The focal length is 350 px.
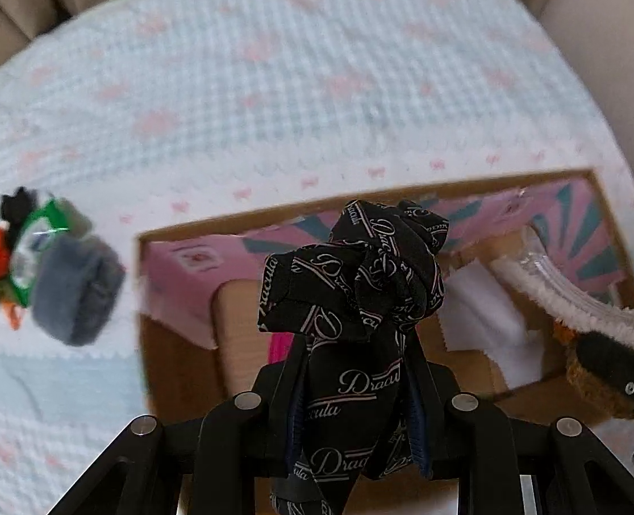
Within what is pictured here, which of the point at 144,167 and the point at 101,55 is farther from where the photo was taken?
the point at 101,55

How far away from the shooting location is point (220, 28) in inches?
14.03

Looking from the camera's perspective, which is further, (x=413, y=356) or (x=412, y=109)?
(x=412, y=109)

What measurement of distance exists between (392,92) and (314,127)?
0.306 ft

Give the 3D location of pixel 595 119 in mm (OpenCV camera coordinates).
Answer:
(352, -179, 317)

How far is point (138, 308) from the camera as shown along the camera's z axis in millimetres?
180

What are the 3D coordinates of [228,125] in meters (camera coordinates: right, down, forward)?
(-0.091, -0.130, 0.325)

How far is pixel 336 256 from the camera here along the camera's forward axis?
11.4cm

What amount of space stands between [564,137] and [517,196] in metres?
0.201

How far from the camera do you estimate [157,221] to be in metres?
0.300

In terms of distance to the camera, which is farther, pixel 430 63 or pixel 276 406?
pixel 430 63

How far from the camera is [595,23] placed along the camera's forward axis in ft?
1.212

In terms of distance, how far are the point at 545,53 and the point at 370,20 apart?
0.830ft

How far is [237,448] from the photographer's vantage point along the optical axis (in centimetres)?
6.4

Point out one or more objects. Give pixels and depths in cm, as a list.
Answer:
- black printed scrunchie [357,286]: 10.8 cm
- cardboard box [626,264]: 16.5 cm
- checked bedcover [300,70]: 34.0 cm
- grey fabric roll [75,292]: 23.8 cm

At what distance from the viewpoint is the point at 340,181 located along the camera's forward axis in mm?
303

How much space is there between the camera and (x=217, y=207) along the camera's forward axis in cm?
30.2

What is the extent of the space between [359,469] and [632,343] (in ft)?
0.417
